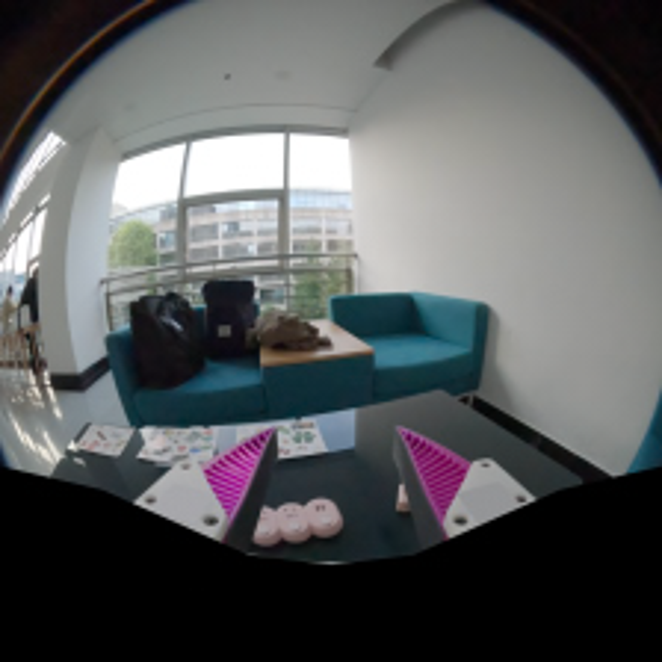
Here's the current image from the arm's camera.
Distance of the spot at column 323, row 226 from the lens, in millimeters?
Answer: 2974 mm
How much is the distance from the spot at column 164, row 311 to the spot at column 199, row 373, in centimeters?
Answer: 32 cm
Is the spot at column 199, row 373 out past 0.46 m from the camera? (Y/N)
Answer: Y
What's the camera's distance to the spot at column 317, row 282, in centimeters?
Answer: 303 cm
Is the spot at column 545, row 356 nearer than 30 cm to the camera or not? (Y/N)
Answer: N
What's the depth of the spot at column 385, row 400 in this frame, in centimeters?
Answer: 109 cm
